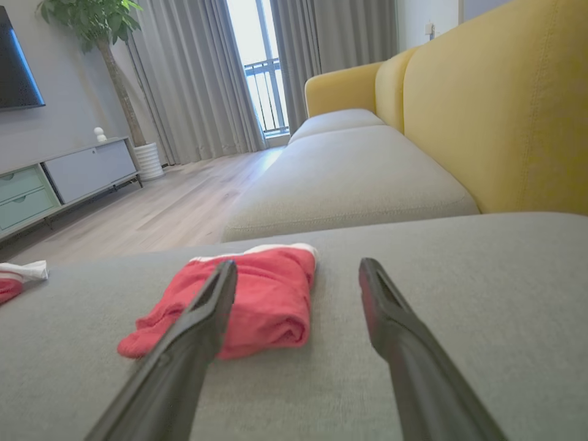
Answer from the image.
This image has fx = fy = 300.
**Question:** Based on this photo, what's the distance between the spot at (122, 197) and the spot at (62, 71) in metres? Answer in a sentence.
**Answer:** The estimated distance from the spot at (62, 71) to the spot at (122, 197) is 1.2 m.

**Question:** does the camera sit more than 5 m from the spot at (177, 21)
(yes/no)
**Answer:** No

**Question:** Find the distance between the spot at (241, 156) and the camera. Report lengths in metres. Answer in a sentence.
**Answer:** In this image, the depth of the spot at (241, 156) is roughly 3.7 m.

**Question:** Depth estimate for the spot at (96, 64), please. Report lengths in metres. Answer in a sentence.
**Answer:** The estimated depth of the spot at (96, 64) from the camera is 3.1 m.

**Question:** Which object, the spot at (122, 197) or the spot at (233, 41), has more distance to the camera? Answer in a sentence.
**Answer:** Out of the spot at (122, 197) and the spot at (233, 41), the one further from the camera is the spot at (233, 41).

